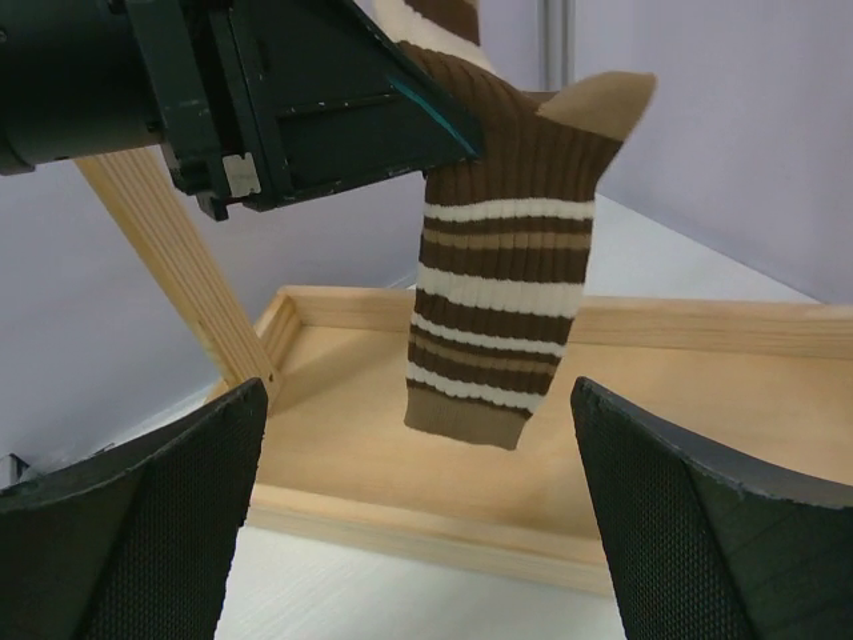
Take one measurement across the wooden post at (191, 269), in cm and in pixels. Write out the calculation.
Real size ~ 4.5 cm
Edges: (163, 289), (211, 256)
Apparent size = sqrt((211 - 163)**2 + (289 - 256)**2) = 58 px
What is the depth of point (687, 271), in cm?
54.1
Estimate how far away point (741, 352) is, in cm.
44.7
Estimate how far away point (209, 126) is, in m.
0.119
